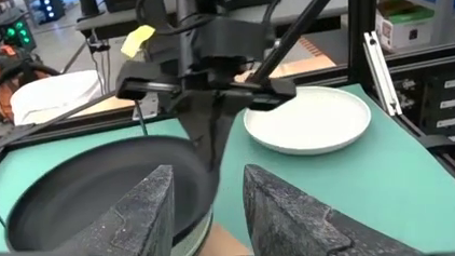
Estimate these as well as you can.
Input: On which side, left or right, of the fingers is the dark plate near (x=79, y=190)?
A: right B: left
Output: B: left
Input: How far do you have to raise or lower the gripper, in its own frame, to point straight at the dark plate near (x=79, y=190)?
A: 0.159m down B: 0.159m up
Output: A: 0.159m down
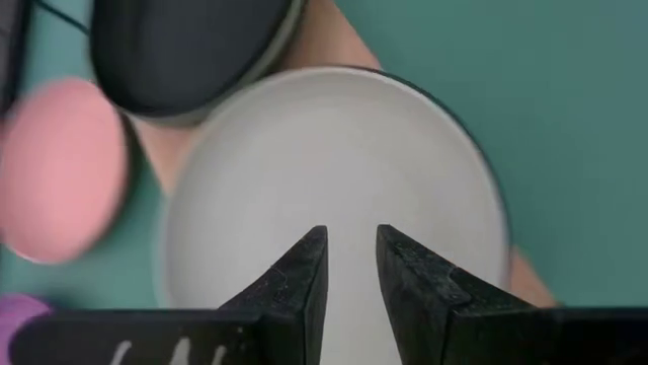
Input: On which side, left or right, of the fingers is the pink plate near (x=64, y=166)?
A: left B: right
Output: A: left
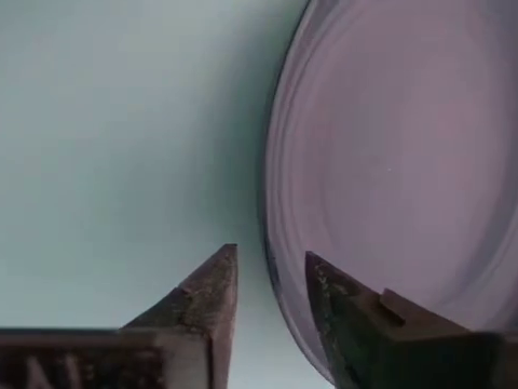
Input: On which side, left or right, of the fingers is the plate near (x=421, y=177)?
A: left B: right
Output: B: right
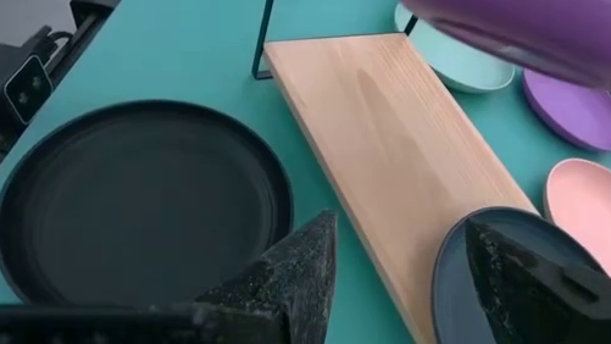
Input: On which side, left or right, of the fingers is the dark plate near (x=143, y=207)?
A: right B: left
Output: B: left
